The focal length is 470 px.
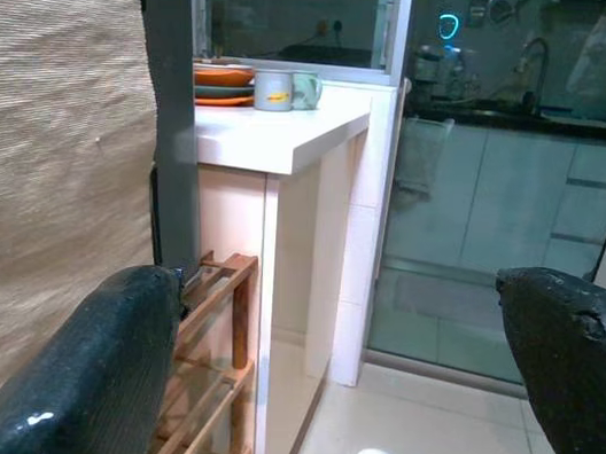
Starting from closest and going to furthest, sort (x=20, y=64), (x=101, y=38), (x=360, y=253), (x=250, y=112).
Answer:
(x=20, y=64) < (x=101, y=38) < (x=250, y=112) < (x=360, y=253)

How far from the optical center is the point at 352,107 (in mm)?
1016

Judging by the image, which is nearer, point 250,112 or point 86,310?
point 86,310

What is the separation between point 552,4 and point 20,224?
3.588 ft

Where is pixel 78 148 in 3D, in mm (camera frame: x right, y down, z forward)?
(-151, -53, 308)

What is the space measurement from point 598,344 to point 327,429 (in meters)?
1.12

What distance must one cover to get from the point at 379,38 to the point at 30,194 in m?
0.89

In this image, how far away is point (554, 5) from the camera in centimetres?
96.7

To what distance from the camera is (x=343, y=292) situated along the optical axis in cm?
111.8

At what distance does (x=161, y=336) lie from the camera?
0.09 metres

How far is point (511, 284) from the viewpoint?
9.3cm

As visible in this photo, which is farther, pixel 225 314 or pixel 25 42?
pixel 225 314

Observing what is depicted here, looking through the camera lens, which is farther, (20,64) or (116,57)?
(116,57)

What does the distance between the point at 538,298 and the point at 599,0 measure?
1.14 m

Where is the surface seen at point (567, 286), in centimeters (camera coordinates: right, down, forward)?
(4.6, 1.0, 7.8)

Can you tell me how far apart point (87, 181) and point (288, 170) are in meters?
0.30

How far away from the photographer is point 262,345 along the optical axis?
696 mm

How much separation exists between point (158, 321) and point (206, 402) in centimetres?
61.0

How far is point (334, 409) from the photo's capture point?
1.14 m

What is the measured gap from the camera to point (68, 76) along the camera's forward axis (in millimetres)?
292

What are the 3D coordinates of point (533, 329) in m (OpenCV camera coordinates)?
(0.043, 0.019, 0.084)

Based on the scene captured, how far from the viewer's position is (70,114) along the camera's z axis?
0.30 metres

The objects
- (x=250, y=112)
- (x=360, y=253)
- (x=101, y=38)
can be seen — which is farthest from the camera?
(x=360, y=253)
